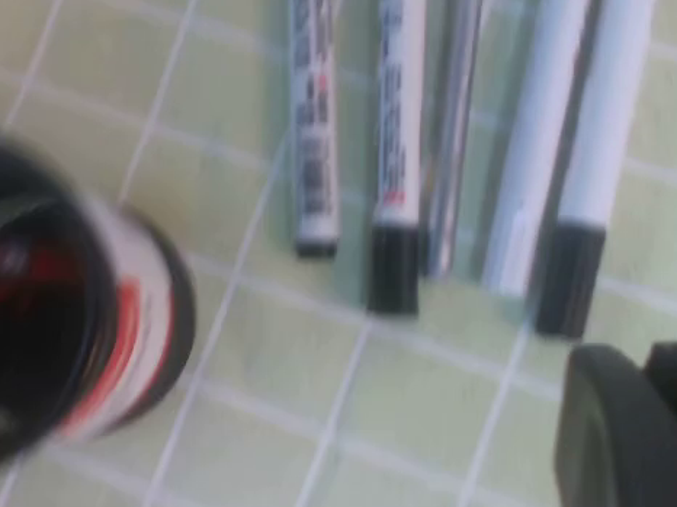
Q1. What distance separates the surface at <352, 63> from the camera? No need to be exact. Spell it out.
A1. three hundred millimetres

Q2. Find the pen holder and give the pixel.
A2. <135, 324>

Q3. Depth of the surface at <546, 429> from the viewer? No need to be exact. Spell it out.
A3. two hundred eighty-four millimetres

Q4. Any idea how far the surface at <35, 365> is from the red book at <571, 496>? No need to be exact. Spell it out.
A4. no red book in this image

